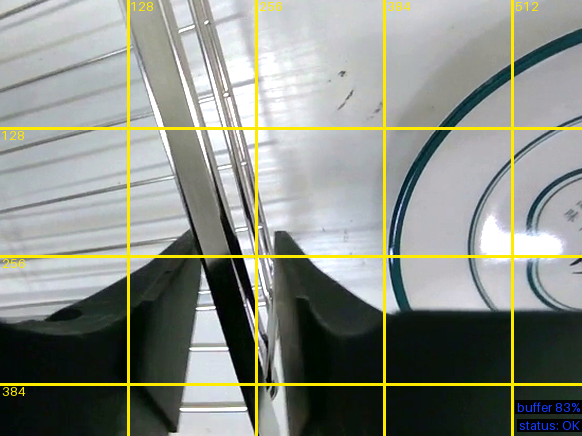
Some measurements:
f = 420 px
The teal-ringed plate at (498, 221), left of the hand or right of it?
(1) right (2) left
(1)

